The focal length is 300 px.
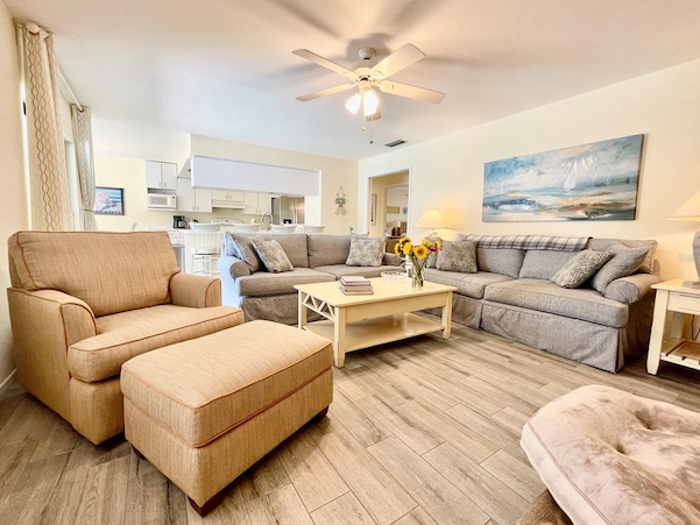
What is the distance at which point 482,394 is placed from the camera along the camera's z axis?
5.91 ft

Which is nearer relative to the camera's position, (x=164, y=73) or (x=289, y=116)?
(x=164, y=73)

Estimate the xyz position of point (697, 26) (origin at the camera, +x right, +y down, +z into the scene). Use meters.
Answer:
(2.26, -1.55, 1.93)

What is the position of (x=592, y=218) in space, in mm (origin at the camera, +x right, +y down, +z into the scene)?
(2367, -437, 2926)

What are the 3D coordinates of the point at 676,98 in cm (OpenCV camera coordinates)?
(266, -134, 242)

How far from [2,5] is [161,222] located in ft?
16.5

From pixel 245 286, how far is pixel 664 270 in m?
3.62

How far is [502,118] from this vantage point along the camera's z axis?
3.62 m

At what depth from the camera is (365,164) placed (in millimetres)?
6004

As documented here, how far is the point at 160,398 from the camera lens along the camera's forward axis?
1.01 metres

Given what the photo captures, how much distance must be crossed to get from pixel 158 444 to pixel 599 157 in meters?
3.88

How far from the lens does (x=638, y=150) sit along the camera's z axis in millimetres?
2603

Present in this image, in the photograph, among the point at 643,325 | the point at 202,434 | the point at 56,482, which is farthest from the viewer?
the point at 643,325

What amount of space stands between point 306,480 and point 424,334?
177cm

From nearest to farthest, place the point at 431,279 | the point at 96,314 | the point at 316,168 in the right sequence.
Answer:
1. the point at 96,314
2. the point at 431,279
3. the point at 316,168

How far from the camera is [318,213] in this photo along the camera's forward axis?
5884 mm

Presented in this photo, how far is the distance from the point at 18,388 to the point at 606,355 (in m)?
3.72

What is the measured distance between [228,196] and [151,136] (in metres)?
2.02

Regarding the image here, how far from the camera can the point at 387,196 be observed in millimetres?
7643

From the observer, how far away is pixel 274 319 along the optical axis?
2884 millimetres

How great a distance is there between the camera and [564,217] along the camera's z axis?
123 inches

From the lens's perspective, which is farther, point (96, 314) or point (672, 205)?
point (672, 205)

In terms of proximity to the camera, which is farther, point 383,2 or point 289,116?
point 289,116
